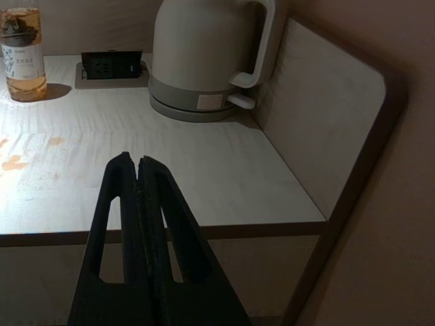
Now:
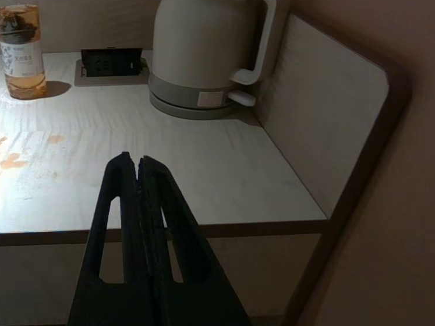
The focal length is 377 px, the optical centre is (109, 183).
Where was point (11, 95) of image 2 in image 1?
[12, 98]
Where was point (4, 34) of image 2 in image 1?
[6, 36]
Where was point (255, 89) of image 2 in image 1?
[255, 93]
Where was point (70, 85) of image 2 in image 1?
[70, 87]
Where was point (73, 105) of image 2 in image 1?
[73, 108]
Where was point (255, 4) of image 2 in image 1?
[255, 9]
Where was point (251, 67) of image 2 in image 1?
[251, 71]
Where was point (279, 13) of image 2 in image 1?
[278, 18]
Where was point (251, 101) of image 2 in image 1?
[251, 104]
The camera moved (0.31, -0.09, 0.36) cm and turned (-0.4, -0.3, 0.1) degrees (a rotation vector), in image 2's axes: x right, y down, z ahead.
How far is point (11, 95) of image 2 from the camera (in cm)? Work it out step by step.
Match in image 1: (12, 98)
Lens distortion: small
Corrected for the turn = (12, 98) rotated by (0.4, 0.3, -0.1) degrees = (14, 96)
Parallax in x = 14 − 11 = 3 px, too small to triangulate
Depth ≈ 61.3 cm
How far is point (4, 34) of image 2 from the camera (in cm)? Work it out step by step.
Match in image 1: (6, 36)
Lens distortion: small
Corrected for the turn = (6, 36) rotated by (0.4, 0.3, -0.1) degrees = (8, 33)
Parallax in x = 8 − 4 = 4 px, too small to triangulate
Depth ≈ 55.0 cm
